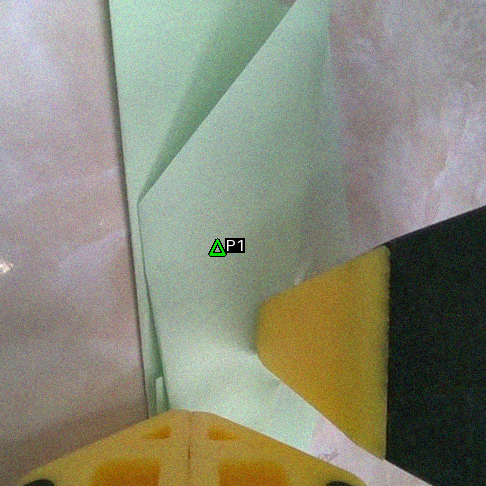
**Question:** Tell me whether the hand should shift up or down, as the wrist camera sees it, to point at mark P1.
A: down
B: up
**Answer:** B

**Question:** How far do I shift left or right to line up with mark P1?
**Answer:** right 0.3 inches

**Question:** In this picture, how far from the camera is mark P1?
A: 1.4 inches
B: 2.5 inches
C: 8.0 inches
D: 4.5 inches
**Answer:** D

